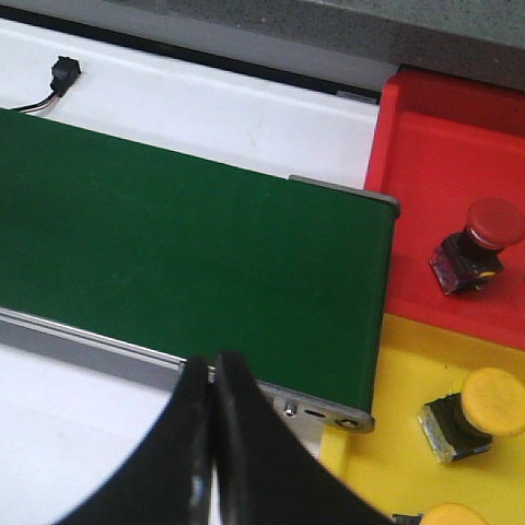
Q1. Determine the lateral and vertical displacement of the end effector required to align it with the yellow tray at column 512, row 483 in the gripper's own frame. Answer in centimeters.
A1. The sideways and vertical offset from the gripper's axis to the yellow tray at column 512, row 483 is 18.4 centimeters to the right and 18.5 centimeters down.

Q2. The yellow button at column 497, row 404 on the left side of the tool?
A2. nope

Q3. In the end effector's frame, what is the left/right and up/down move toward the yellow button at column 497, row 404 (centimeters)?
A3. Shift 14.9 centimeters to the right and 10.8 centimeters down.

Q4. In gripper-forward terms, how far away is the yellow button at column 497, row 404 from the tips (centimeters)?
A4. 14.6 centimeters ahead.

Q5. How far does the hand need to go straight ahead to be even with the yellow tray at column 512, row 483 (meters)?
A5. About 0.170 meters along the axis.

